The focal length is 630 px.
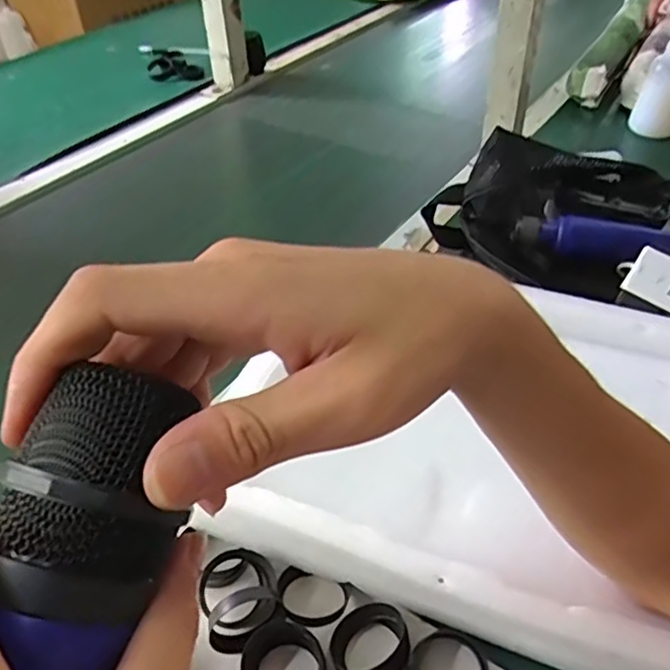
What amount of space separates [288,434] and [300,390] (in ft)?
0.04

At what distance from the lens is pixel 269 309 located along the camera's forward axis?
0.17 metres

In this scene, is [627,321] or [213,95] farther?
[213,95]

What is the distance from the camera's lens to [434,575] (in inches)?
13.47

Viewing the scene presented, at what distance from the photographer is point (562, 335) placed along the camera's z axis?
1.743 ft

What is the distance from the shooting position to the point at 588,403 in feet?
0.84

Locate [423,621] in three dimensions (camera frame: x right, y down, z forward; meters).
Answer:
(0.053, 0.170, 0.367)

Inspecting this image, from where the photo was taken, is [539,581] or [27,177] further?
[27,177]

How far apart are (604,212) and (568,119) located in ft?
1.22

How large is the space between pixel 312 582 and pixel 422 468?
10.7cm

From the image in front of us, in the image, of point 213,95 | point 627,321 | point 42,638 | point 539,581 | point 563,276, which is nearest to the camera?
point 42,638

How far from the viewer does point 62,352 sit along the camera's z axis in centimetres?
16.9

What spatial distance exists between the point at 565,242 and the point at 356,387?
1.574ft

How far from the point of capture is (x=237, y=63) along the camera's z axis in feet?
3.29

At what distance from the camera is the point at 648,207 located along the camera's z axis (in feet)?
2.05

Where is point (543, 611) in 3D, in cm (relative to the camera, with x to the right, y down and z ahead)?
(11.2, 14.8, 32.8)

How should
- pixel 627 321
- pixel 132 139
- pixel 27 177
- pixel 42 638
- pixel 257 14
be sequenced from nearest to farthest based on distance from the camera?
pixel 42 638
pixel 627 321
pixel 27 177
pixel 132 139
pixel 257 14

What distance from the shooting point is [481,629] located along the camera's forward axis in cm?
35.0

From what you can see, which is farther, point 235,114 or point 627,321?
point 235,114

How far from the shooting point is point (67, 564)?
15.0cm

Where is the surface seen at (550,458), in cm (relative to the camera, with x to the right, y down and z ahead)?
(9.1, 5.2, 26.2)

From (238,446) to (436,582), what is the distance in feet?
0.72

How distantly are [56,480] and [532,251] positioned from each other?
20.96 inches
